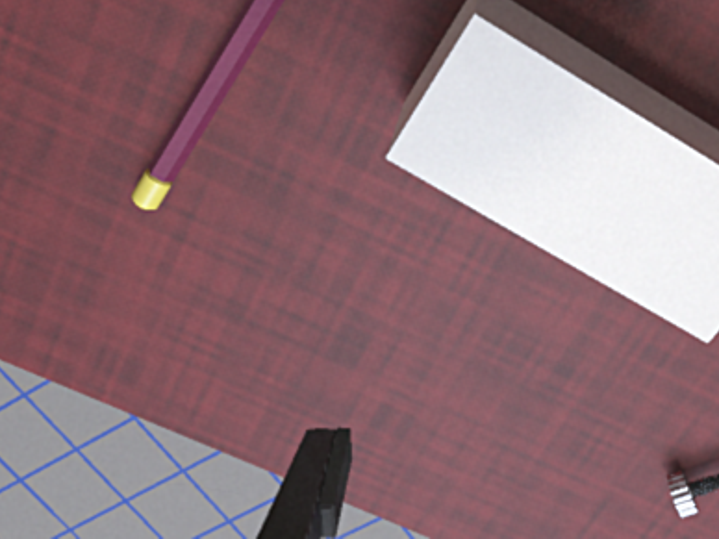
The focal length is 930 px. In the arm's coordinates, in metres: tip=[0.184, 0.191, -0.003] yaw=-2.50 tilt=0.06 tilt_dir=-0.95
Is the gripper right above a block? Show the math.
Block: at (593, 165)
Where the gripper would land: (544, 199)
Offset right in the picture ≈ 0.011 m
Offset up in the picture ≈ 0.009 m
Picture right, in the arm's axes = (cos(yaw), sin(yaw)) = (cos(-2.50), sin(-2.50)) = (-0.801, -0.598)
Picture up, in the arm's axes = (-sin(yaw), cos(yaw)) = (0.598, -0.801)
Move = offset right × picture right + offset up × picture up = 0.011 × (-0.801, -0.598) + 0.009 × (0.598, -0.801) = (-0.003, -0.014) m
Target = tip + move = (0.184, 0.191) + (-0.003, -0.014) = (0.181, 0.177) m
Length of the move = √((-0.003)² + (-0.014)²) = 0.014 m
Lined up (within 0.02 m)? 0.014 < 0.02, so yes
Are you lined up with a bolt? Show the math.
Bolt: at (705, 486)
Where the gripper would land: (544, 199)
Offset right in the picture ≈ 0.060 m
Offset up in the picture ≈ -0.117 m
Picture right, in the arm's axes = (cos(yaw), sin(yaw)) = (cos(-2.50), sin(-2.50)) = (-0.801, -0.598)
Picture up, in the arm's axes = (-sin(yaw), cos(yaw)) = (0.598, -0.801)
Move = offset right × picture right + offset up × picture up = 0.060 × (-0.801, -0.598) + (-0.117) × (0.598, -0.801) = (-0.118, 0.058) m
Target = tip + move = (0.184, 0.191) + (-0.118, 0.058) = (0.066, 0.249) m
Length of the move = √((-0.118)² + 0.058²) = 0.131 m
Lined up (within 0.02 m)? 0.131 ≥ 0.02, so no
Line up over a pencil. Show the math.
Pencil: at (236, 50)
Where the gripper would land: (544, 199)
Offset right in the picture ≈ -0.084 m
Offset up in the picture ≈ 0.026 m
Picture right, in the arm's axes = (cos(yaw), sin(yaw)) = (cos(-2.50), sin(-2.50)) = (-0.801, -0.598)
Picture up, in the arm's axes = (-sin(yaw), cos(yaw)) = (0.598, -0.801)
Move = offset right × picture right + offset up × picture up = -0.084 × (-0.801, -0.598) + 0.026 × (0.598, -0.801) = (0.083, 0.029) m
Target = tip + move = (0.184, 0.191) + (0.083, 0.029) = (0.267, 0.220) m
Length of the move = √(0.083² + 0.029²) = 0.088 m
Lined up to begin with (within 0.02 m)? 0.088 ≥ 0.02, so no
